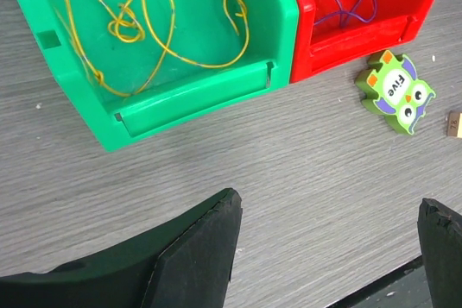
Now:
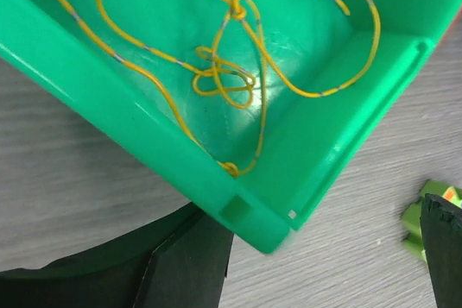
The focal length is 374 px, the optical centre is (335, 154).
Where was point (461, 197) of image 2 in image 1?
[401, 59]
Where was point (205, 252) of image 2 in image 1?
on the gripper
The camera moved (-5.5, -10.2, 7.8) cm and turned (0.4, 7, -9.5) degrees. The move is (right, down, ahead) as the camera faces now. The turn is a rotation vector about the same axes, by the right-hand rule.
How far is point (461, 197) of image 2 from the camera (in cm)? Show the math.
Same point in image 1: (401, 59)
Lens distortion: small
Without the rotation = (401, 59) rotated by (-0.4, -7, 9.5) degrees = (369, 72)
Shift in y = 72 - 197 = -125 px
Pixels from centre = 72 - 154 = -82 px
Depth = (focal length * move down - pixels from centre * move ahead) / shift = (374 * (-10.2) - (-82) * 7.8) / (-125) = (-3814.8 - (-639.6)) / (-125) = -3175.2 / (-125) = 25.4 cm
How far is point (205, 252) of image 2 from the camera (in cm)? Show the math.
Same point in image 1: it moves with the camera, so can't triangulate
Depth ≈ 11.4 cm
